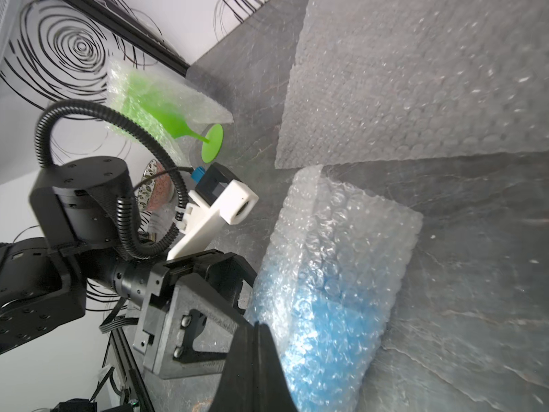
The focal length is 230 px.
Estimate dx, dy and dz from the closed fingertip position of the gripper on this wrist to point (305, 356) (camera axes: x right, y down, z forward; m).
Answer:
(0.028, 0.036, 0.050)

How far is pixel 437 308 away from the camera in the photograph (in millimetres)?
168

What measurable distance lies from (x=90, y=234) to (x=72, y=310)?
0.211 ft

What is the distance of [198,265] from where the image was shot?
0.646ft

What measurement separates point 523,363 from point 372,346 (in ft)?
0.241

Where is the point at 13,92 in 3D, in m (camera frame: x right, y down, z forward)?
(-0.581, -0.235, 0.452)

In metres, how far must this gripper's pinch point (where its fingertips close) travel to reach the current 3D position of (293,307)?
0.054

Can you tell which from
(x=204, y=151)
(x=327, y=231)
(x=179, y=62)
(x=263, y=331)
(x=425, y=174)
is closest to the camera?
(x=263, y=331)

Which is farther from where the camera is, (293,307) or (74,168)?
(74,168)

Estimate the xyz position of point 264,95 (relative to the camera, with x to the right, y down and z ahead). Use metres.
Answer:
(-0.019, -0.160, 0.359)

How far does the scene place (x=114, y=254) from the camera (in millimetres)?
200

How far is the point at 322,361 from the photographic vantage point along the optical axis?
0.479ft

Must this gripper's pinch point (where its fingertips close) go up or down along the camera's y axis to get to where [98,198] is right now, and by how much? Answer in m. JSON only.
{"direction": "up", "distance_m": 0.056}

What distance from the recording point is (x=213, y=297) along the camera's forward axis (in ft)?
0.521

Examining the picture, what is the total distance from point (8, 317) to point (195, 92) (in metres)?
0.350

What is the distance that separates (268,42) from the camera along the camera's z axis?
38.4cm

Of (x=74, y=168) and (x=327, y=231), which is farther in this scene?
(x=74, y=168)

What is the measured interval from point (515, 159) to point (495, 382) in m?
0.124

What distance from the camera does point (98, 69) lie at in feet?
1.817

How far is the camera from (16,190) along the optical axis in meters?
0.468

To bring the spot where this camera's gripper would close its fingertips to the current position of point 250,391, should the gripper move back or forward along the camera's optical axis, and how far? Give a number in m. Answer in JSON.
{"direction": "back", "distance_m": 0.032}

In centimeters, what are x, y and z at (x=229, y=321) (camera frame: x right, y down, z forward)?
(-3.1, 7.2, 15.2)

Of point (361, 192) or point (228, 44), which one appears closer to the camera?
point (361, 192)

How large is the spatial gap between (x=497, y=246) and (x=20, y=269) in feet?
1.125

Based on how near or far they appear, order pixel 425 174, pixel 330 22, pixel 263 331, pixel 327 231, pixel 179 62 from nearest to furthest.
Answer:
pixel 263 331 < pixel 327 231 < pixel 425 174 < pixel 330 22 < pixel 179 62

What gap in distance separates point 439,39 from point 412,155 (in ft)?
0.305

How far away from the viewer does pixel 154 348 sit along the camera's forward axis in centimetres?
15.2
